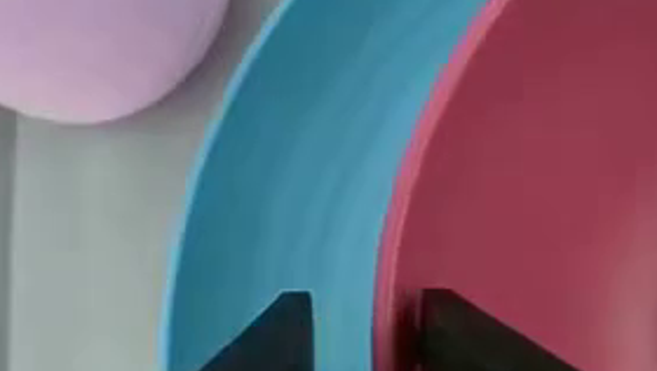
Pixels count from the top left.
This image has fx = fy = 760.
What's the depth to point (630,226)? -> Approximately 131 millimetres.
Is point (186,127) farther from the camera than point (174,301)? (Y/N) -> Y
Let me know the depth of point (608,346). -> It's 130 millimetres away.
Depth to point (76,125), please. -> Roughly 226 millimetres.
